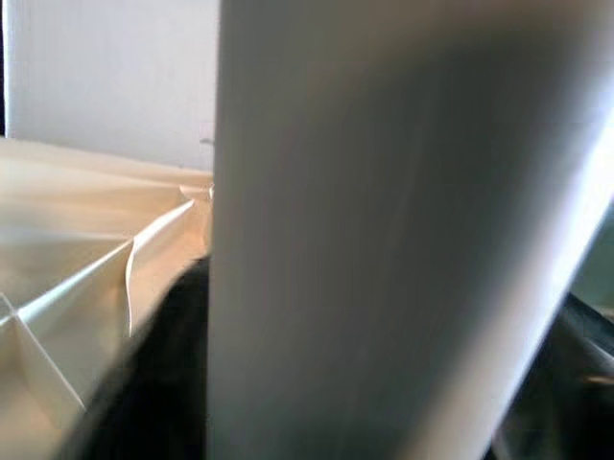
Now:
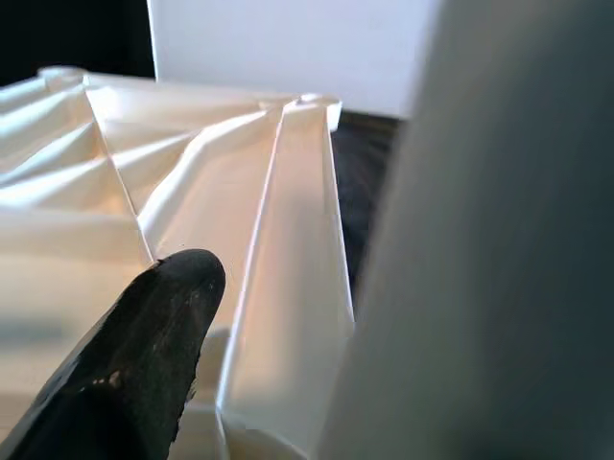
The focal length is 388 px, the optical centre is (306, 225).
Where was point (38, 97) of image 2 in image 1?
out of view
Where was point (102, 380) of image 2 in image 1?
on the gripper
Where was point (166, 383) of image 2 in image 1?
on the gripper
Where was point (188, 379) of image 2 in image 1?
on the gripper
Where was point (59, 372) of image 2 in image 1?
on the gripper
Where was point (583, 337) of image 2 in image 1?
out of view
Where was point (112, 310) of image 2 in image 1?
on the gripper
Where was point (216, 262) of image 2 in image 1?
on the gripper
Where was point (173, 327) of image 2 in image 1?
on the gripper
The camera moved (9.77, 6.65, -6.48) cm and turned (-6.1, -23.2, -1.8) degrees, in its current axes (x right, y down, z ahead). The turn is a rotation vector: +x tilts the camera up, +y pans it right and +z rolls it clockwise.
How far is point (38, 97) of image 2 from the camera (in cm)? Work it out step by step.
Match in image 1: out of view, so can't triangulate
Depth by eye ≈ 33.8 cm
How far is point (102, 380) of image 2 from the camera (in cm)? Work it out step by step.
Match in image 1: it moves with the camera, so can't triangulate
Depth by eye ≈ 5.7 cm
